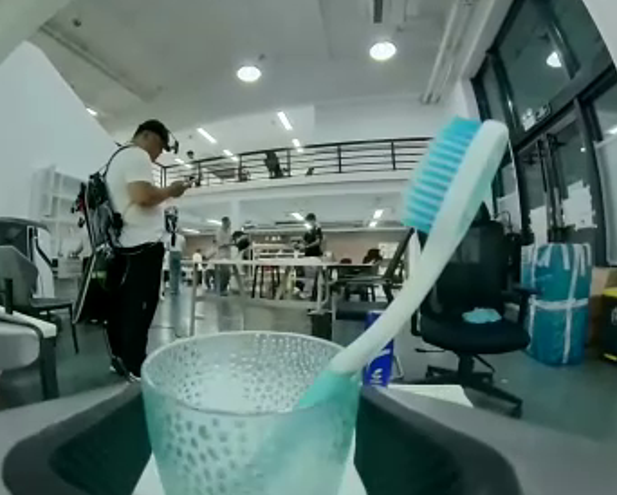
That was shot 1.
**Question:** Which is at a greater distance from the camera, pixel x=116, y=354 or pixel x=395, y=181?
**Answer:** Pixel x=395, y=181 lies farther out.

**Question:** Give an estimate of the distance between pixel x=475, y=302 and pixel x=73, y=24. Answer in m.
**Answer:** I'd say 7.33 metres.

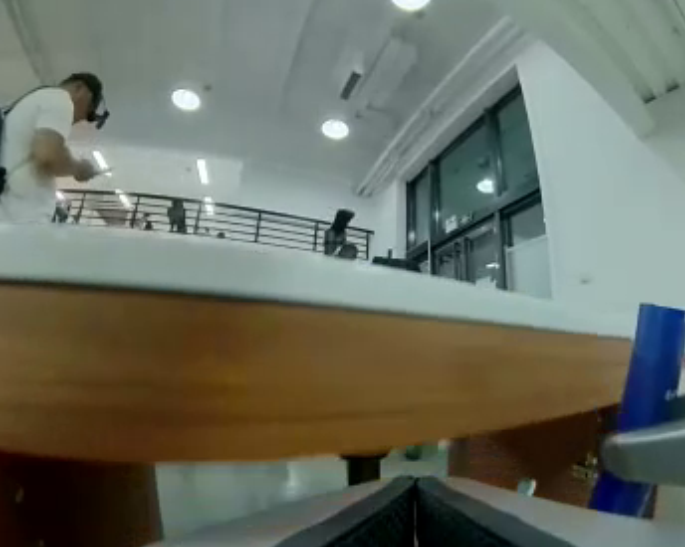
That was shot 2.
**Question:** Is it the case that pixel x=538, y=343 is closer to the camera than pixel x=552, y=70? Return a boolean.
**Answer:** True

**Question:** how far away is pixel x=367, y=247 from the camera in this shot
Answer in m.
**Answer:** Roughly 6.97 metres from the viewpoint.

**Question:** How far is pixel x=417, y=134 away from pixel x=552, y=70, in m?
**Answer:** Estimated: 2.76 metres.

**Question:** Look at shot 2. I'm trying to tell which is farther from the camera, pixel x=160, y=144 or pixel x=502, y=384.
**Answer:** I think pixel x=160, y=144.

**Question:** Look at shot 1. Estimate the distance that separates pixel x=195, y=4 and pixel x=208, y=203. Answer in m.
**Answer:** It comes to 4.30 metres.

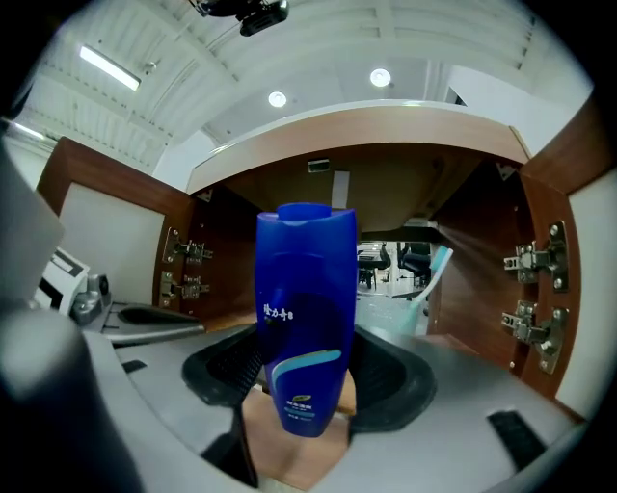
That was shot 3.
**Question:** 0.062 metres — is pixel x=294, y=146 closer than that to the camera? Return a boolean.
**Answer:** False

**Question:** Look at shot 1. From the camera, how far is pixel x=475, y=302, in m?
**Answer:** Pixel x=475, y=302 sits about 1.44 metres away.

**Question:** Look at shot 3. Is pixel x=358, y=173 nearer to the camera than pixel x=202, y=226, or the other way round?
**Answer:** Pixel x=358, y=173 is nearer.

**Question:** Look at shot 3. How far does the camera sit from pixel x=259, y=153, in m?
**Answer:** Maybe 0.17 metres.

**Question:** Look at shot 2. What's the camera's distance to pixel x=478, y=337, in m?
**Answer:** It's about 0.17 metres away.

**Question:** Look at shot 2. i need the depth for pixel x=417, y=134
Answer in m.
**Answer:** Maybe 5.34 metres.

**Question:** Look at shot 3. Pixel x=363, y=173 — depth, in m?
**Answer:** The depth is 0.20 metres.

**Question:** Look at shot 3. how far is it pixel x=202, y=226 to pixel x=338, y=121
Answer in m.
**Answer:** About 0.32 metres apart.

